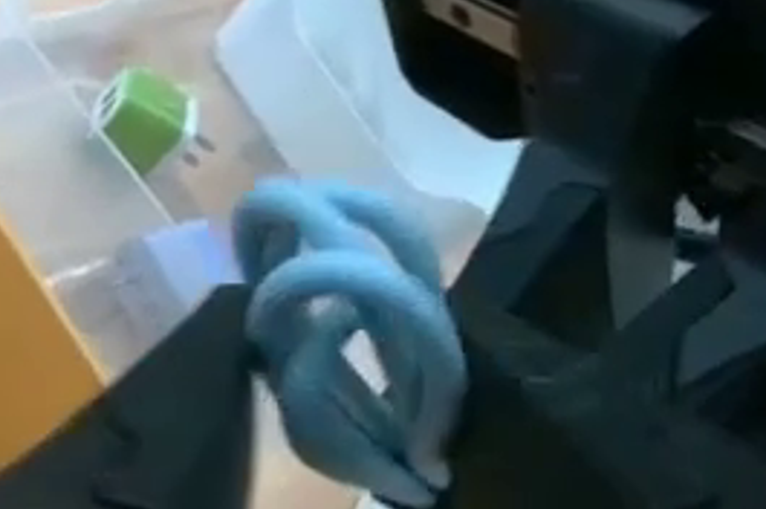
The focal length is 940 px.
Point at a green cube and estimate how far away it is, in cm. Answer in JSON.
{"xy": [148, 111], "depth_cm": 41.9}
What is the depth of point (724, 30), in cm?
15.4
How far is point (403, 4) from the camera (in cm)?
21.3
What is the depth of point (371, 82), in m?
0.609
